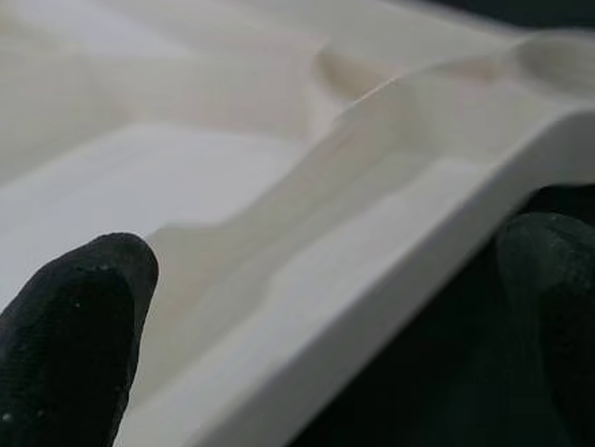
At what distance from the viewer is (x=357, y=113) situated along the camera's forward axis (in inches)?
7.74

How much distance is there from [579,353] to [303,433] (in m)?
0.09

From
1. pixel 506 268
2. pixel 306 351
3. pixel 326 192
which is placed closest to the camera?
pixel 506 268

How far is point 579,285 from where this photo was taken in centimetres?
7.7

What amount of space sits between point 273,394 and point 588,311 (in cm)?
7.3

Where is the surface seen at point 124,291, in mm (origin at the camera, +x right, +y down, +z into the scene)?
(-26, 10, 85)

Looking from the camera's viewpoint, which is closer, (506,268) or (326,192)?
(506,268)

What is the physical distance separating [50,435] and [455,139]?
172 mm

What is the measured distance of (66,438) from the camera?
0.219 feet

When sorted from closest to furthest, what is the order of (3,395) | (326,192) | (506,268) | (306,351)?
1. (3,395)
2. (506,268)
3. (306,351)
4. (326,192)

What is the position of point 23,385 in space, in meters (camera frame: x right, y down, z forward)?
(-0.030, 0.018, 0.062)

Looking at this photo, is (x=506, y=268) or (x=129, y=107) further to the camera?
(x=129, y=107)

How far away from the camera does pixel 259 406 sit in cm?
12.6

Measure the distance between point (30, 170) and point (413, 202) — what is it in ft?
0.53

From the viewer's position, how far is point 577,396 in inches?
3.17

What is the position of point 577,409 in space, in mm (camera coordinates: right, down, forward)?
(40, 26, 81)

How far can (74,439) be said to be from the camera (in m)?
0.07

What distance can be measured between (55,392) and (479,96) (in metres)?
0.18

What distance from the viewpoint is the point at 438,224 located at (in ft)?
0.51

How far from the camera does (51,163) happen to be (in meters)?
0.24

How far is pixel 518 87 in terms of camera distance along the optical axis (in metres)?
0.20

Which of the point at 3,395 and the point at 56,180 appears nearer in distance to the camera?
the point at 3,395

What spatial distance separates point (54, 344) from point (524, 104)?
17.6 cm
